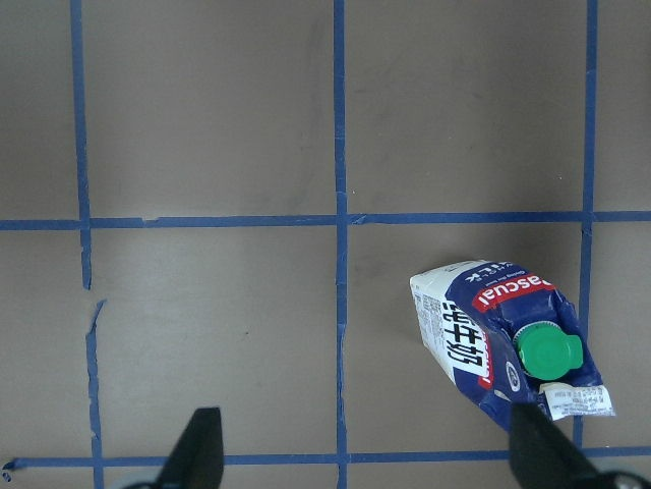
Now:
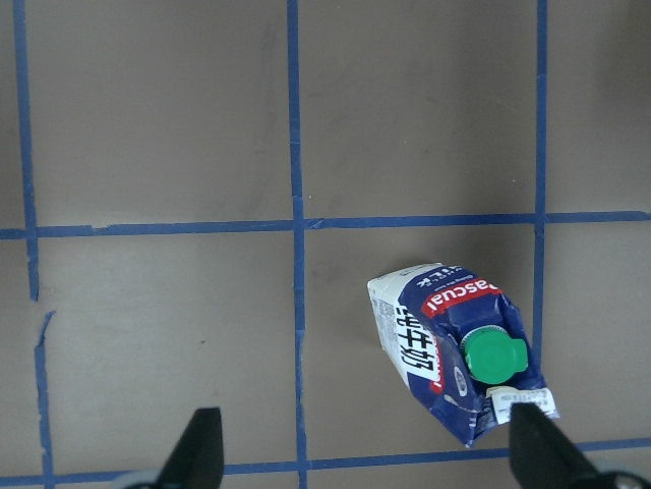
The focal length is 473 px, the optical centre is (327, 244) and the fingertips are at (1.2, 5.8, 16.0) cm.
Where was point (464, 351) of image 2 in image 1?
[517, 347]
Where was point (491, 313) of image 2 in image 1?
[545, 308]
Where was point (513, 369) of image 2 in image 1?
[567, 365]
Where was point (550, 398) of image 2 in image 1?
[606, 396]
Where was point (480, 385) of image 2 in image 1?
[534, 381]
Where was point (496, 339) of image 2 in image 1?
[551, 335]
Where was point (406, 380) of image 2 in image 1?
[451, 376]
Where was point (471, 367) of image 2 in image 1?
[525, 363]
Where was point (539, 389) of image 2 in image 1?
[595, 386]
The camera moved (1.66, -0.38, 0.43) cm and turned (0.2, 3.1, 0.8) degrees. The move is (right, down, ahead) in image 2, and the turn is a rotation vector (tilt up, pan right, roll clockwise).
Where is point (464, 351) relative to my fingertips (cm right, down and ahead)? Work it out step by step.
Match in image 1: (517, 347)
Lens distortion: small
Without the rotation = (517, 347) rotated by (-0.2, -3.1, -0.8) degrees = (489, 344)
Disparity in x = 489 - 464 = 25 px
Pixels from centre = 489 - 327 = 162 px
Depth = (focal length · move right - pixels from centre · move ahead) / disparity = (473 · 1.66 - 162 · 0.43) / 25 = (785.18 - 69.66) / 25 = 715.52 / 25 = 28.6 cm
Right of the camera = (x - centre x) · depth / focal length = (464 - 327) · 28.6 / 473 = 8.3 cm
Down from the camera = (y - centre y) · depth / focal length = (351 - 244) · 28.6 / 473 = 6.5 cm
From the fingertips = (right, down, depth) - fingertips = (8.3, 6.5, 28.6) - (1.2, 5.8, 16.0) = (7.1, 0.7, 12.6) cm
Between the fingers? no
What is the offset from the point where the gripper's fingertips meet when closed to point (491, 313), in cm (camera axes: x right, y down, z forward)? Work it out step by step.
Match in image 1: (545, 308)
Lens distortion: small
Without the rotation = (545, 308) rotated by (-0.2, -3.1, -0.8) degrees = (516, 305)
Disparity in x = 516 - 491 = 25 px
Pixels from centre = 516 - 327 = 189 px
Depth = (focal length · move right - pixels from centre · move ahead) / disparity = (473 · 1.66 - 189 · 0.43) / 25 = (785.18 - 81.27) / 25 = 703.91 / 25 = 28.2 cm
Right of the camera = (x - centre x) · depth / focal length = (491 - 327) · 28.2 / 473 = 9.8 cm
Down from the camera = (y - centre y) · depth / focal length = (313 - 244) · 28.2 / 473 = 4.1 cm
From the fingertips = (right, down, depth) - fingertips = (9.8, 4.1, 28.2) - (1.2, 5.8, 16.0) = (8.6, -1.7, 12.2) cm
Between the fingers? no
